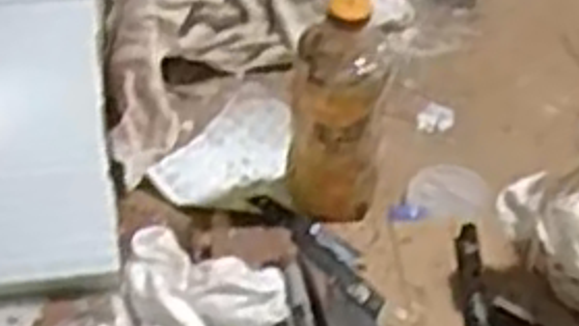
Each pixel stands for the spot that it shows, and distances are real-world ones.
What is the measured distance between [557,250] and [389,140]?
24.9cm

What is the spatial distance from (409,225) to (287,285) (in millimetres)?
119

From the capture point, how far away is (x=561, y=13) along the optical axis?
1146 millimetres

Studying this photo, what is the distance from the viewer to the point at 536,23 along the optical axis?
1.137m

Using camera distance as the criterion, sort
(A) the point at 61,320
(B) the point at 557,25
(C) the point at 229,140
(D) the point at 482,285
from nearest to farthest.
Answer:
(A) the point at 61,320 → (D) the point at 482,285 → (C) the point at 229,140 → (B) the point at 557,25

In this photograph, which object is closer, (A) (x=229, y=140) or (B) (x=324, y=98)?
(B) (x=324, y=98)

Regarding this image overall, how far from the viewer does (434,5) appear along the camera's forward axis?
1158 millimetres

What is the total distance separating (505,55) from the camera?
111.0 centimetres

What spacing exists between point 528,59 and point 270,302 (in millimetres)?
411

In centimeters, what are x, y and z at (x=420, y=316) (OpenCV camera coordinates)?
(8.9, 10.5, 85.5)

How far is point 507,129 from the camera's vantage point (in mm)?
1051

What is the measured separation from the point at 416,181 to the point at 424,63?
0.159 meters

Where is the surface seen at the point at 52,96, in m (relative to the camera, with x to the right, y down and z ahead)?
(-0.172, -0.048, 0.916)

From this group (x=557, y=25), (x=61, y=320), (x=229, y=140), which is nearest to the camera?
(x=61, y=320)

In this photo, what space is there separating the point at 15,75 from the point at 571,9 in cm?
51.8

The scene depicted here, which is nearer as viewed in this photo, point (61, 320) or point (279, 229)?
point (61, 320)

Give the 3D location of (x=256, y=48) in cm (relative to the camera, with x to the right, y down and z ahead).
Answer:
(-2.8, -9.7, 108.4)

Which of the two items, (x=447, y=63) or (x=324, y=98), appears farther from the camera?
(x=447, y=63)

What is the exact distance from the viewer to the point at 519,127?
1.053 metres

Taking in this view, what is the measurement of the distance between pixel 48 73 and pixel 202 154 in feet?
0.472

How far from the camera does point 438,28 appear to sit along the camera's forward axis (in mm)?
1139

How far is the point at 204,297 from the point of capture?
0.805 metres

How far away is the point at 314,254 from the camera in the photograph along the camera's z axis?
2.918 feet
